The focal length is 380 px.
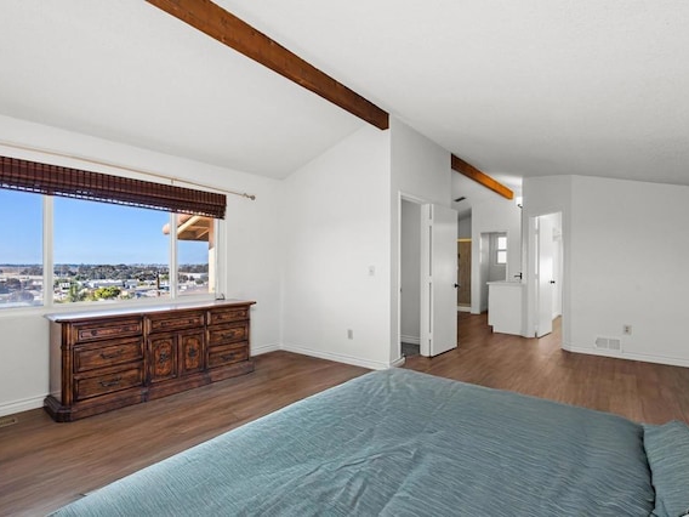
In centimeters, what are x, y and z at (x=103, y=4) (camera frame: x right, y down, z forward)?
(-154, -163, 242)

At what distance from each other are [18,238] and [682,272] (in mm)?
7141

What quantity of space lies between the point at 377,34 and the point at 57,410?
370cm

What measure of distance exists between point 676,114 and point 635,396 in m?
2.51

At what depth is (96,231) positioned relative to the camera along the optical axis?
3748 millimetres

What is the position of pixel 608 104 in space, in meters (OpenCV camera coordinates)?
(1.87, -1.09, 2.78)

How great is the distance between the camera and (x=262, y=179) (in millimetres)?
5280

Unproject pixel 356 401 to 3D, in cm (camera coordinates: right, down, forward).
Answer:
(5, 68, 183)

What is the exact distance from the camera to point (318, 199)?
5.17 m

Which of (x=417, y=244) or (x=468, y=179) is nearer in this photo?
(x=417, y=244)

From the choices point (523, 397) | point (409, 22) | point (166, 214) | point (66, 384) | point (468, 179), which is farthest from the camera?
point (468, 179)

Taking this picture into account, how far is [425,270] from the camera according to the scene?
5143 mm

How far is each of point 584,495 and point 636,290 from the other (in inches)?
200

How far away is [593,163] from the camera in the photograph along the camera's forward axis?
14.9 ft

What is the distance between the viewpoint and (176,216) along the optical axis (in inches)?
174

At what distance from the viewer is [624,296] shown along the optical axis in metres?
5.20

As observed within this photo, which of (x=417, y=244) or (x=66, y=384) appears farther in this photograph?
(x=417, y=244)

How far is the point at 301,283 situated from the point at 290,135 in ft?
6.48

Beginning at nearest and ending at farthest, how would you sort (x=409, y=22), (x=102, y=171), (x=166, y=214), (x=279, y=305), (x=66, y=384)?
(x=409, y=22), (x=66, y=384), (x=102, y=171), (x=166, y=214), (x=279, y=305)

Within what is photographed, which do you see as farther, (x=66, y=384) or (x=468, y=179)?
(x=468, y=179)

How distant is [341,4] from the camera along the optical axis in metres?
2.33

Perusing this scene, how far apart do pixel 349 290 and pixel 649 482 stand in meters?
3.75

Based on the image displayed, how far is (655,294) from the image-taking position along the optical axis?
499cm
